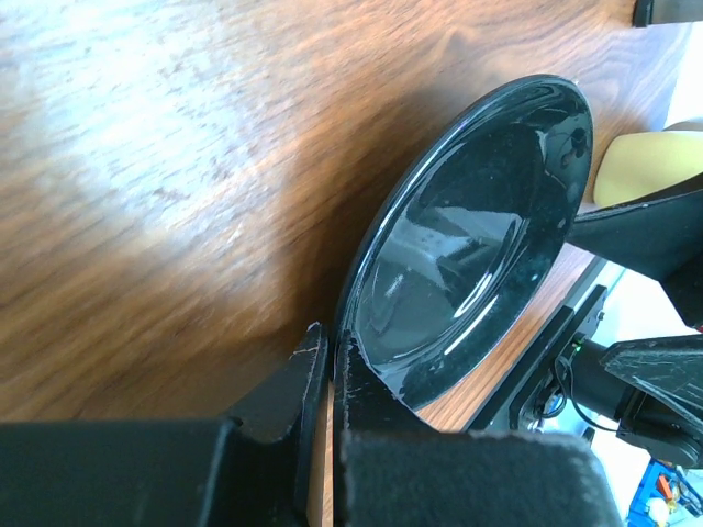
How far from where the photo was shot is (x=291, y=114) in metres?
0.113

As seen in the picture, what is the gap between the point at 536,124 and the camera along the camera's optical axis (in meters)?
0.170

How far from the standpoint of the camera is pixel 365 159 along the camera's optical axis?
14.0 centimetres

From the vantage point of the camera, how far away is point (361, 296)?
0.494 feet

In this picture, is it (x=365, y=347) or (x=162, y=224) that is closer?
(x=162, y=224)

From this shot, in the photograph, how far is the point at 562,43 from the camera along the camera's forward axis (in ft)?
0.706

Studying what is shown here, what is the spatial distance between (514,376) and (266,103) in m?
0.323

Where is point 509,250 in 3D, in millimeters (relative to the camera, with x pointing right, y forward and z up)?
(74, 211, 8)

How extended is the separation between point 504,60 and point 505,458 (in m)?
0.187

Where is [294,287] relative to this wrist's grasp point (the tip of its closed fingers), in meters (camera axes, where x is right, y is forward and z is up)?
(-0.012, -0.012, 0.018)

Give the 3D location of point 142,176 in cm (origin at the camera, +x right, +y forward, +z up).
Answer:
(-4.7, 9.1, 2.0)

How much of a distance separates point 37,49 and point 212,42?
1.29 inches

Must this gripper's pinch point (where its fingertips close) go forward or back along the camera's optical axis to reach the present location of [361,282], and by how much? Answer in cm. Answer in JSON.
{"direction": "back", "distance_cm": 2.0}

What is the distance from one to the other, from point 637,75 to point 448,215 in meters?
0.268

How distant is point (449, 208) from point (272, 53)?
95 mm

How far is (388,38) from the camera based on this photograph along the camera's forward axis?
5.08 inches

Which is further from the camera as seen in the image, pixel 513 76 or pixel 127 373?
pixel 513 76

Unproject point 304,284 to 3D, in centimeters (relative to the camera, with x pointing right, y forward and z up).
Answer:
(-1.7, 13.9, -0.6)

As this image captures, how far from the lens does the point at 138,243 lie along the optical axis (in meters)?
0.096

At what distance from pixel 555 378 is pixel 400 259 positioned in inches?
12.19

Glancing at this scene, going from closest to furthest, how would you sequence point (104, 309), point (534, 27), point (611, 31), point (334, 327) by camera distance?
point (104, 309) → point (334, 327) → point (534, 27) → point (611, 31)

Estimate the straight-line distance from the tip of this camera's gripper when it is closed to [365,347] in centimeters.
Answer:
1.7

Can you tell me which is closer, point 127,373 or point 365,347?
point 127,373

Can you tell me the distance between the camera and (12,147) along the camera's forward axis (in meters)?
0.074

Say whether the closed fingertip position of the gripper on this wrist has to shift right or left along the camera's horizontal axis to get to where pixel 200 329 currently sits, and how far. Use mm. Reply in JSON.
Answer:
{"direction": "left", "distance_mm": 35}

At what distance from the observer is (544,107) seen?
15.9 centimetres

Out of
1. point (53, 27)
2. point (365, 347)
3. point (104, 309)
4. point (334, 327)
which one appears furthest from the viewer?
point (365, 347)
